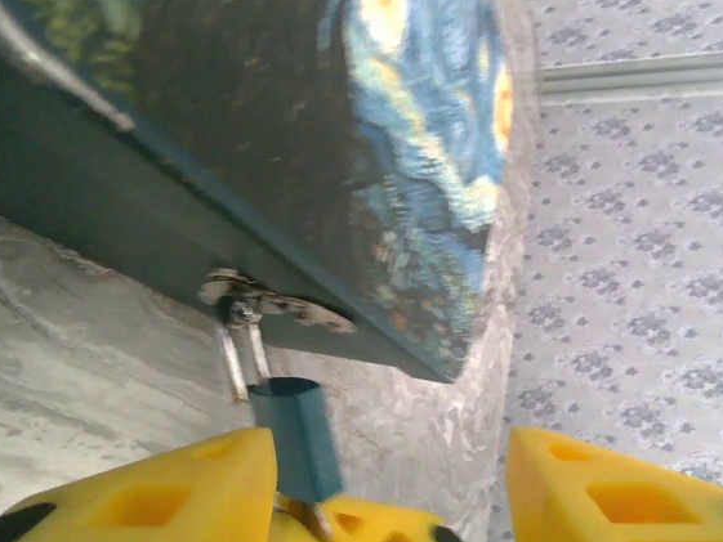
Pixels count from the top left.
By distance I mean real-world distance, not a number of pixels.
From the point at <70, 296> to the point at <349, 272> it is 8 cm.
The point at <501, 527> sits 65 cm from the camera.
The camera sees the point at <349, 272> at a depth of 10 cm.
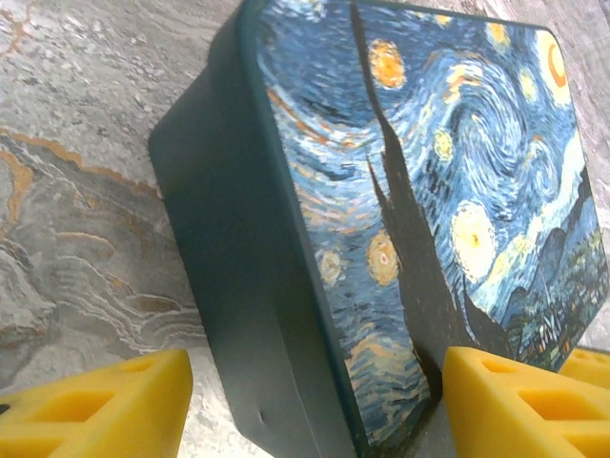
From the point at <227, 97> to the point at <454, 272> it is 7 cm.
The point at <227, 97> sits 7 cm from the camera.
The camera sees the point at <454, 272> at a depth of 10 cm.
